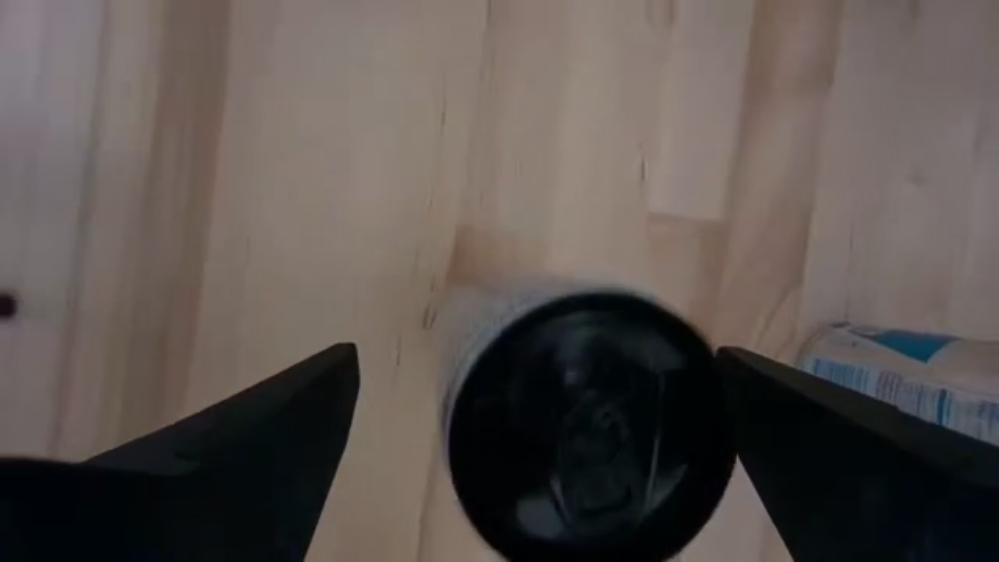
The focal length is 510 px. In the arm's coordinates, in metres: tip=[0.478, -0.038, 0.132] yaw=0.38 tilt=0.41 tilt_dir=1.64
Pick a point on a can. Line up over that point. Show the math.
Can: at (586, 412)
Spot straight below the gripper: (549, 374)
Gap right in the picture: about 0.005 m
Gap up in the picture: about -0.006 m
Picture right, in the arm's axes = (cos(yaw), sin(yaw)) = (cos(0.38), sin(0.38)) = (0.929, 0.371)
Picture up, in the arm's axes = (-sin(yaw), cos(yaw)) = (-0.371, 0.929)
Move = gap right * picture right + gap up * picture up = 0.005 * (0.929, 0.371) + (-0.006) * (-0.371, 0.929) = (0.007, -0.004) m
New position = tip + move = (0.478, -0.038) + (0.007, -0.004) = (0.485, -0.042) m
Length of the move = sqrt(0.007^2 + (-0.004)^2) = 0.008 m
Lined up before moving (within 0.02 m)? 0.008 < 0.02, so yes
